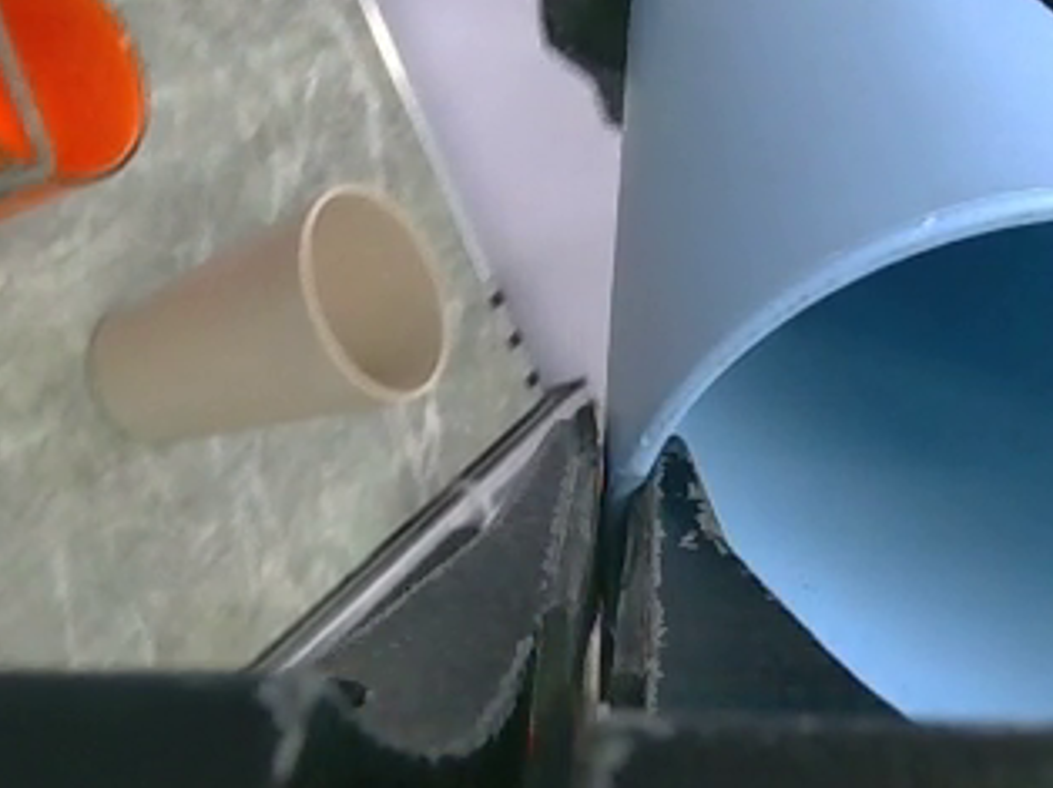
In the actual world, the beige cup seen at x=212, y=357 is how far from the blue cup seen at x=1027, y=407? -> about 15.3 in
Give me the width of the beige cup seen at x=212, y=357, please. -> about 2.8 in
Of the blue cup seen at x=1027, y=407 and the beige cup seen at x=212, y=357, which lies nearer to the camera? -> the blue cup
What's the overall length of the beige cup seen at x=212, y=357? -> about 5.6 in
